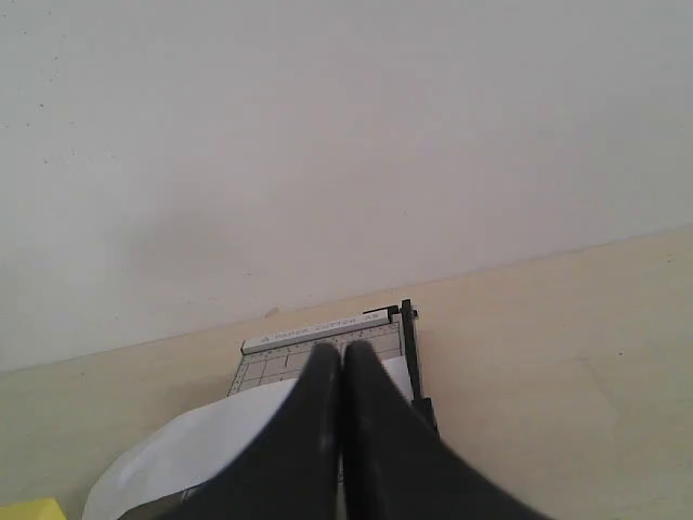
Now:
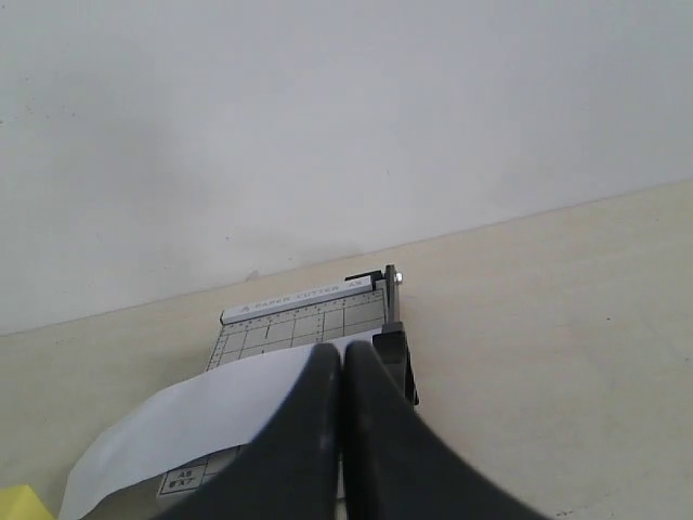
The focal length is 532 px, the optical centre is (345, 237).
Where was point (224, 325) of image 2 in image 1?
[245, 355]
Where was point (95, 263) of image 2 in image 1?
[124, 296]
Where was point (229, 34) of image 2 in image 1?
[259, 83]
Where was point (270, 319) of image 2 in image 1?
[289, 349]
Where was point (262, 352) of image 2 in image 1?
[280, 380]
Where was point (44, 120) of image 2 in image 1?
[86, 160]
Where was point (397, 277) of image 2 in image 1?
[413, 311]
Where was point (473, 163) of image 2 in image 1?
[488, 204]
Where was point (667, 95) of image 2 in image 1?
[675, 142]
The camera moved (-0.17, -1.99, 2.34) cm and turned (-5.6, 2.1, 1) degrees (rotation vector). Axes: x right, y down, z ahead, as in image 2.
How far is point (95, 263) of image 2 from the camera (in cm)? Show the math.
In image 1: (124, 296)
Lens distortion: small
Without the rotation = (124, 296) rotated by (5.6, -2.1, -1) degrees = (103, 248)
Parallax in y = 248 - 263 = -15 px
Pixels from centre = 248 - 237 = 11 px
Depth = (focal length * move down - pixels from centre * move ahead) / parallax = (532 * (-1.99) - 11 * 2.34) / (-15) = (-1058.68 - 25.74) / (-15) = -1084.42 / (-15) = 72.3 cm
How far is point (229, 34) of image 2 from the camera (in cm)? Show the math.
In image 1: (259, 83)
Lens distortion: small
Without the rotation = (259, 83) rotated by (5.6, -2.1, -1) degrees = (232, 25)
Parallax in y = 25 - 34 = -9 px, too small to triangulate
Depth by eye ≈ 57.0 cm
